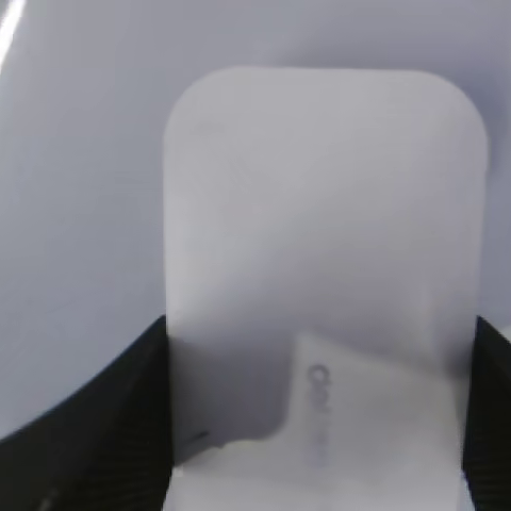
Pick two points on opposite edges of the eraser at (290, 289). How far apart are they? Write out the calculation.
Physical span ≈ 6.1 cm
Edges: (166, 289), (477, 289)
Span in pixels = 477 − 166 = 311 px
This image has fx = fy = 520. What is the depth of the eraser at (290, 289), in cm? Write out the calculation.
Depth = focal length × physical span ÷ span in pixels = 520 × 6.1 ÷ 311 = 10.2 cm
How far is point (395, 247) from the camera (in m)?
0.10
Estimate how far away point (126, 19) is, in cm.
12.4
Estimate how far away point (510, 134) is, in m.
0.12
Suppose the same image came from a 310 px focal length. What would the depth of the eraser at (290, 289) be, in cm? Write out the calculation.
Depth = focal length × physical span ÷ span in pixels = 310 × 6.1 ÷ 311 = 6.1 cm
